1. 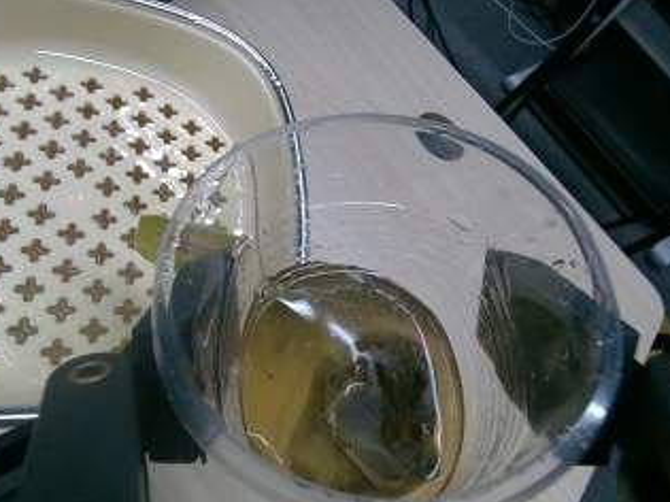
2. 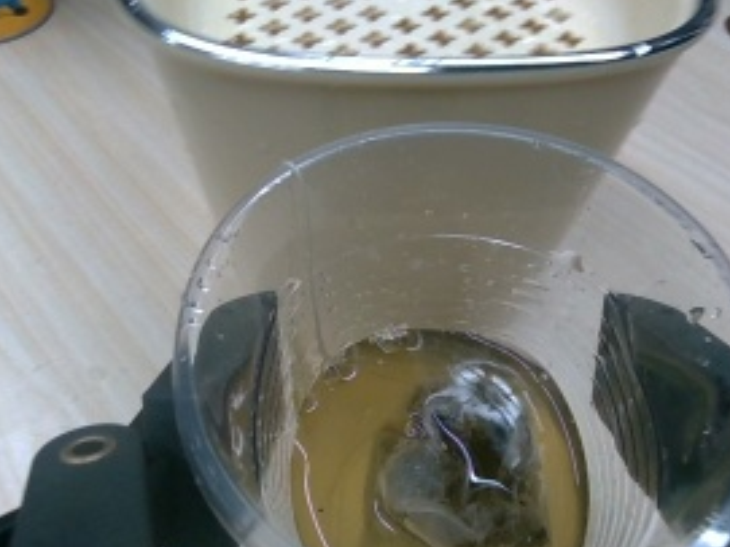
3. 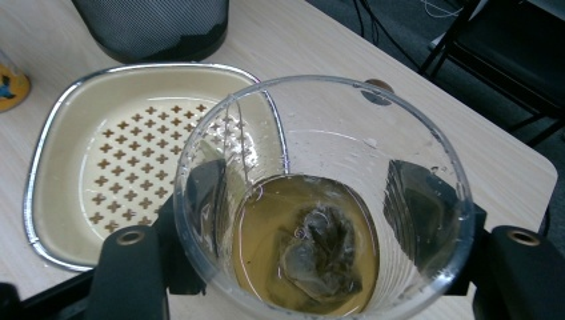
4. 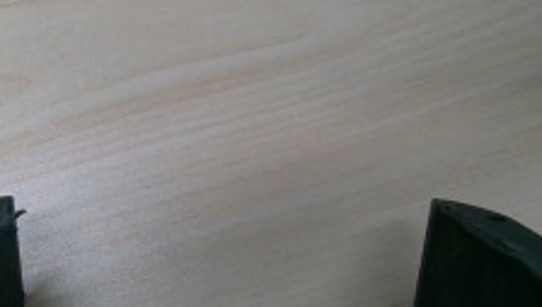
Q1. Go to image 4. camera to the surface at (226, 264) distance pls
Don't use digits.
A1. eleven centimetres

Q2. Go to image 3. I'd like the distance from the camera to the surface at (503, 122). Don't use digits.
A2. one hundred thirty-two centimetres

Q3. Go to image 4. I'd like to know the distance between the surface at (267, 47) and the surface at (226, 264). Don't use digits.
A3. six centimetres

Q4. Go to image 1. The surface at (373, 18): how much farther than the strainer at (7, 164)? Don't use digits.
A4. twenty-nine centimetres

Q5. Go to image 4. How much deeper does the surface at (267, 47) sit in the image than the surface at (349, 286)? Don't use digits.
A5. three centimetres

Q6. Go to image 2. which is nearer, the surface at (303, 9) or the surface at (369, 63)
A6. the surface at (369, 63)

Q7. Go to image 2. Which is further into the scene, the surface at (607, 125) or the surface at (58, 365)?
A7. the surface at (58, 365)

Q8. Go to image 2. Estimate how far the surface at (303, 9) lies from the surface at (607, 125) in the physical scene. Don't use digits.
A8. nine centimetres

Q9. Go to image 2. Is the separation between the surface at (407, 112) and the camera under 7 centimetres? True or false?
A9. false

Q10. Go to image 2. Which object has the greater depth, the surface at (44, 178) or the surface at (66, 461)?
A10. the surface at (44, 178)

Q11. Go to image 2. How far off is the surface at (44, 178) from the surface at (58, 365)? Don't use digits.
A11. ten centimetres

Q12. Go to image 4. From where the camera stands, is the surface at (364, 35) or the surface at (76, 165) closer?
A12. the surface at (76, 165)

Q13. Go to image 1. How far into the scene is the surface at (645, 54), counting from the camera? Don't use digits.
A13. one hundred eighteen centimetres

